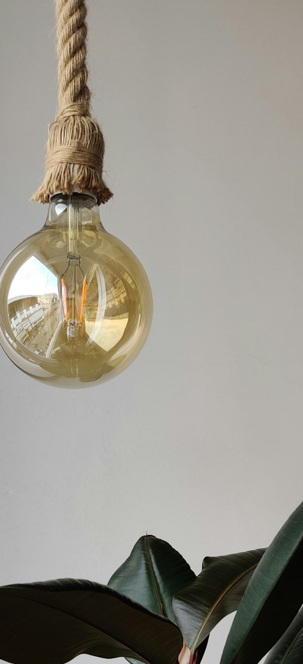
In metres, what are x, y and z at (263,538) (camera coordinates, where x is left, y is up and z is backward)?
(-0.17, -0.31, -1.33)

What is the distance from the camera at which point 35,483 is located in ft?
4.36

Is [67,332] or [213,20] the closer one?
[67,332]

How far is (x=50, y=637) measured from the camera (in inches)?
27.8

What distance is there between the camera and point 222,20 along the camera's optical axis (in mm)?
1531

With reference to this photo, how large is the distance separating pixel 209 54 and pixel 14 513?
80 centimetres

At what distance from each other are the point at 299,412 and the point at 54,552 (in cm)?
43

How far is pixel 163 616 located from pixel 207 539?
537mm

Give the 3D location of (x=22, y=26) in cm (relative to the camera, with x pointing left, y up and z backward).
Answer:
(21, 49, -150)

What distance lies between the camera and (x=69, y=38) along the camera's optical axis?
0.76 metres

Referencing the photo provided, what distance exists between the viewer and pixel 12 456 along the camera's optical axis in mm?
1337

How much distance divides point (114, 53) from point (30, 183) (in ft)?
0.86

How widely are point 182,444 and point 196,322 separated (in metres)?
0.20

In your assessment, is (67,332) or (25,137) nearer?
(67,332)

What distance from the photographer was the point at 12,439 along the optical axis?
52.9 inches

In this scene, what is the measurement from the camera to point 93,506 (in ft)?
4.34

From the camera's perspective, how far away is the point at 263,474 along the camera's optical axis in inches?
53.4

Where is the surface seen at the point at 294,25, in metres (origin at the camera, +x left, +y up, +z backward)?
(-0.23, 0.49, -1.54)

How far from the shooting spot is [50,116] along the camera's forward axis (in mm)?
1461

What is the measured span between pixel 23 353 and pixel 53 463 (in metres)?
0.61
